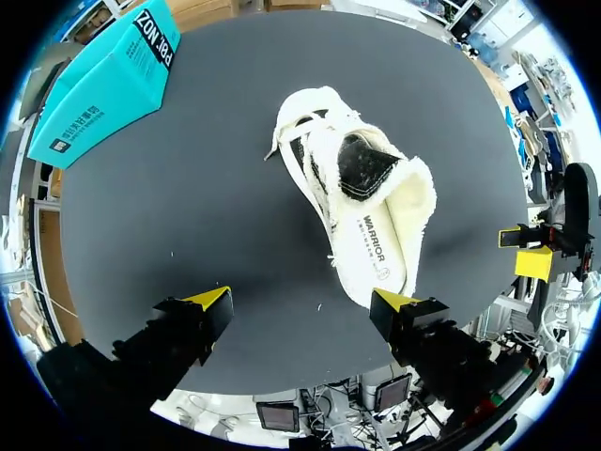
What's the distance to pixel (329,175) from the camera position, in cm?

13.3 centimetres, roughly.

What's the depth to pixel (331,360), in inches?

Looks like 8.6 inches.

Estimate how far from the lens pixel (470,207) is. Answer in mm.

244 millimetres or so.

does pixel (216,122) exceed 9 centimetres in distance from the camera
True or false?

True.

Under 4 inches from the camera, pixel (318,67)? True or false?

False.

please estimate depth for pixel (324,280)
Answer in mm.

The depth is 221 millimetres.

